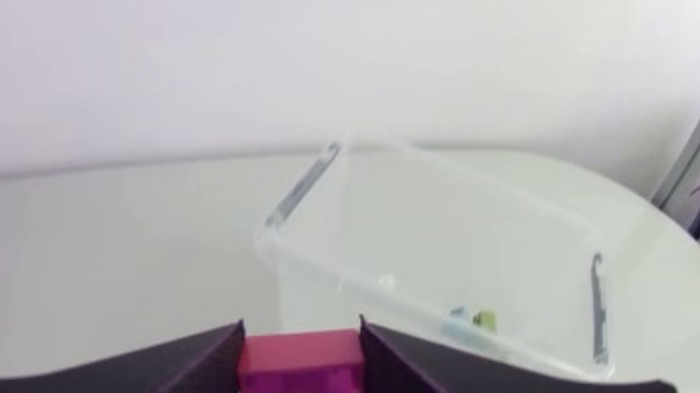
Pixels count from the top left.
From the viewpoint of this photo, the spot at (370,44) is 61.5 centimeters away.
The distance between the lens and the spot at (493,84) is 74.2 centimeters.
Of the spot at (350,77) and the spot at (643,186), the one in front from the camera's view is the spot at (350,77).
The spot at (555,144) and the spot at (557,300) differ in depth, and the closer of them is the spot at (557,300).
From the lens, the spot at (662,191) is about 83.4 centimeters away.
Measured in 3D, the distance from the spot at (493,84) to the spot at (350,77) is 28.1 centimeters.
The distance of the spot at (370,44) from the spot at (643,186) is about 117.1 centimeters.
